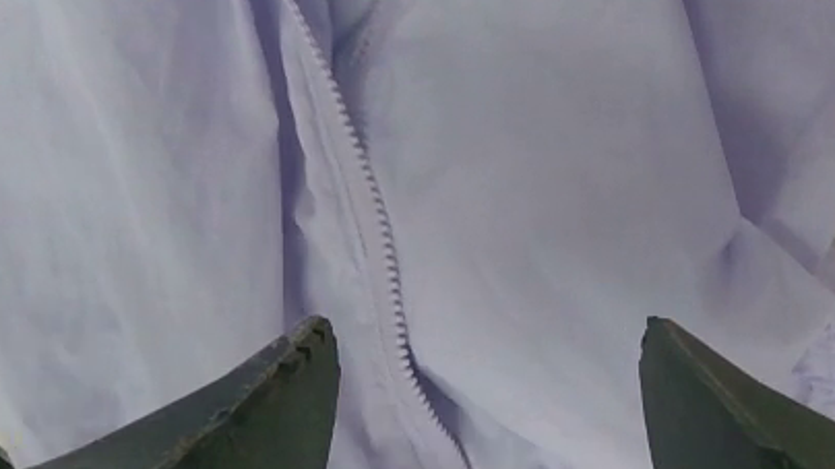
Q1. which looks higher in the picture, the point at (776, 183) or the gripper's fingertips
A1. In the picture, the point at (776, 183) appears higher than the gripper's fingertips.

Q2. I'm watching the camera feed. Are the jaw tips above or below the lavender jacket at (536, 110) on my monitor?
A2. The jaw tips appear below the lavender jacket at (536, 110) in the image.

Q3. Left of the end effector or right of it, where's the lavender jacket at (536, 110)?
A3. I'm going with right.

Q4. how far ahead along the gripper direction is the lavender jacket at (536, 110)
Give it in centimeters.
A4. 8.5 cm ahead.

